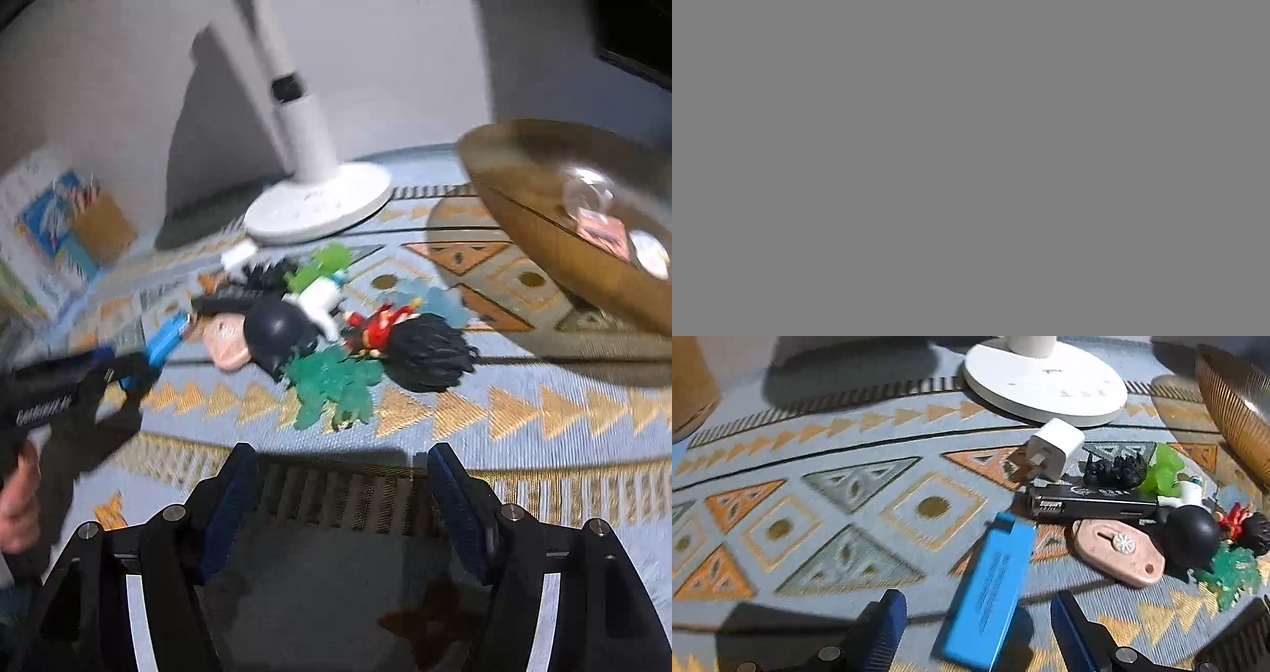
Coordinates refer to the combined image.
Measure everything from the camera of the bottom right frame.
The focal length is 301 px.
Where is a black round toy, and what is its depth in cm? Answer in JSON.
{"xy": [1190, 537], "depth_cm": 13.5}
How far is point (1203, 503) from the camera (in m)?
0.186
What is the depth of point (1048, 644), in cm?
12.9
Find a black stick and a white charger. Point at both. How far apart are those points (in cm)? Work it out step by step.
Black stick: at (1092, 502), depth ≈ 15.6 cm
White charger: at (1053, 448), depth ≈ 17.1 cm
Difference in the image plane ≈ 3.7 cm
Depth difference = 17.1 − 15.6 = 1.5 cm
Total distance = √(difference in the image plane² + depth difference²) = √(3.7² + 1.5²) = 4.0 cm
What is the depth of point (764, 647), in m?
0.116
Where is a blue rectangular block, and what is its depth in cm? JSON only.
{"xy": [992, 595], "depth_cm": 13.0}
